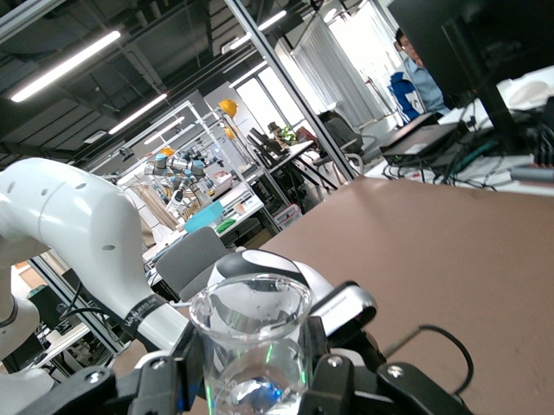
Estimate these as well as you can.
Question: Please identify which of pixel (467, 299) and pixel (329, 318) is nearest the camera.
Answer: pixel (329, 318)

Question: Where in the image can you see the cup? Answer NOT_FOUND if you can't see it.
Answer: (252, 347)

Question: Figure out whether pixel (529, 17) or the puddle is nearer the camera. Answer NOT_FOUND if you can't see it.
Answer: NOT_FOUND

Question: I need to know if pixel (188, 336) is closer than 90 millimeters to the camera. Return a boolean.
Answer: false

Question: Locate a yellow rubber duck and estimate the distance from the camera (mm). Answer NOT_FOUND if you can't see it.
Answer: NOT_FOUND

